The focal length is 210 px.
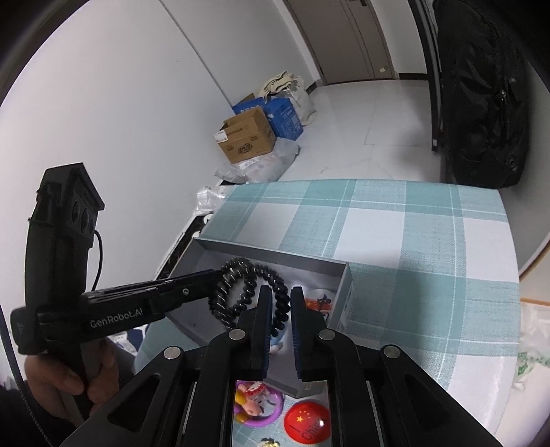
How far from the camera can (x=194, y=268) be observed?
0.239 metres

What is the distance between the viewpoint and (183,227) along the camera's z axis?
1.053 m

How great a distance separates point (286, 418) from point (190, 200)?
1.104 meters

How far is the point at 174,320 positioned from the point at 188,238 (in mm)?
914

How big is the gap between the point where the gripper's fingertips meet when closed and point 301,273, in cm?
6.2

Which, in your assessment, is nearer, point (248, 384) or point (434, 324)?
point (434, 324)

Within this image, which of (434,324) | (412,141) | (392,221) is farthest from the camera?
(412,141)

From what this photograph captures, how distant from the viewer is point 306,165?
1.086 meters

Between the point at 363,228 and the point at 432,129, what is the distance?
88.7cm

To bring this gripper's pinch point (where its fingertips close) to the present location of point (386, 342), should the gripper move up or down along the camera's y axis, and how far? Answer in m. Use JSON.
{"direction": "down", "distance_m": 0.051}

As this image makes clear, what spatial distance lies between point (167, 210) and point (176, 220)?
0.073 metres

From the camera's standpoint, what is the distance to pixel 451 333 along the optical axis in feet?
0.394

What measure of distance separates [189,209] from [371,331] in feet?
3.576

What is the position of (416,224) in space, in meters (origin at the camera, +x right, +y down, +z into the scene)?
(0.148, -0.015, 0.196)

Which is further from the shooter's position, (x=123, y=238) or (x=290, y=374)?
(x=123, y=238)

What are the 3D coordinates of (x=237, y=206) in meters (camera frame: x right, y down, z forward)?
(-0.071, -0.052, 0.346)

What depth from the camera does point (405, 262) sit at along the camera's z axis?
0.179m

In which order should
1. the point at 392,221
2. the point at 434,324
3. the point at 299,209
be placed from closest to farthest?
1. the point at 434,324
2. the point at 392,221
3. the point at 299,209

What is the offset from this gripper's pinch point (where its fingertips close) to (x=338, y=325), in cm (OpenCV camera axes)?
(4.1, 2.6, 1.1)

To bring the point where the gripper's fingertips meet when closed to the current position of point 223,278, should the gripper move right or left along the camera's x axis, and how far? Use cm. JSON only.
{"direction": "left", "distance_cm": 4.3}

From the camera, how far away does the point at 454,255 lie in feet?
0.509

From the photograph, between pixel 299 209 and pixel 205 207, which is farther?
pixel 205 207

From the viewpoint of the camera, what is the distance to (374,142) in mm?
988

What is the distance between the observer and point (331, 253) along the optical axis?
224 mm

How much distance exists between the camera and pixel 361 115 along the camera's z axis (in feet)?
3.985

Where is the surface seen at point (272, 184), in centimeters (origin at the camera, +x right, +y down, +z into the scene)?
(-1.3, -8.9, 34.5)

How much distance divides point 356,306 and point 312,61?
2545mm
